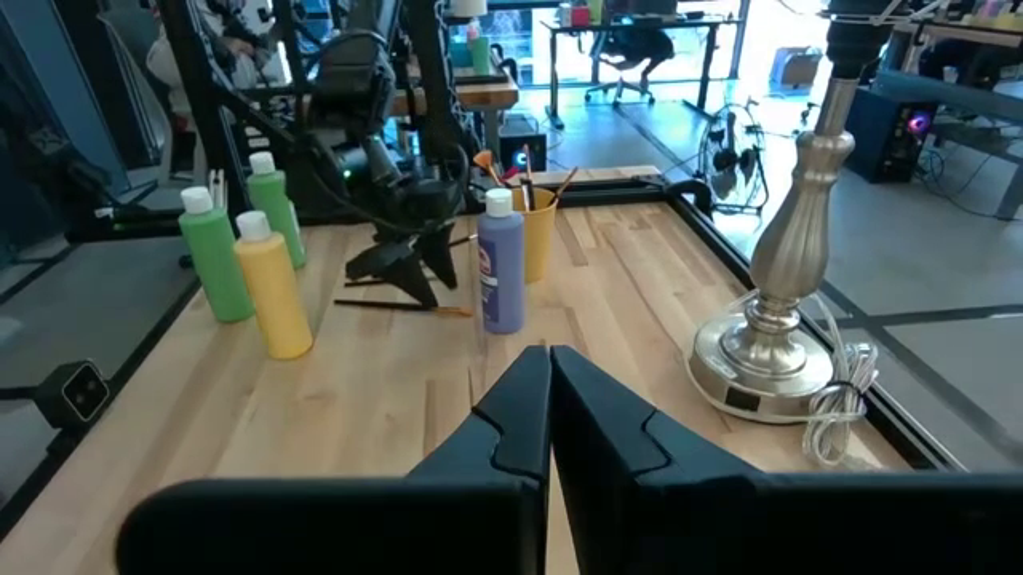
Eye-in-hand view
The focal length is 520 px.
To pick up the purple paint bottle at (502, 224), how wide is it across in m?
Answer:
~0.046 m
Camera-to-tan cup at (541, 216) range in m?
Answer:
~0.638 m
